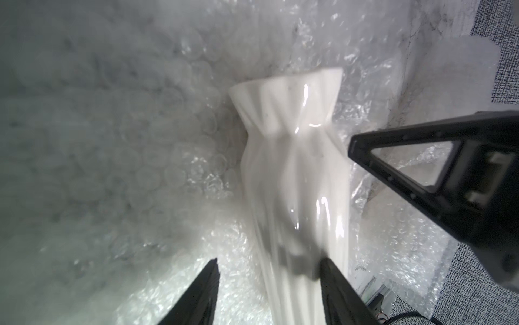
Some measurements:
Along the direction of approach, how far does the bubble wrap at [123, 137] lie ahead of the tips? Answer: Roughly 0.007m
left or right of the jaws: the bubble wrap at [123, 137] Answer: Left
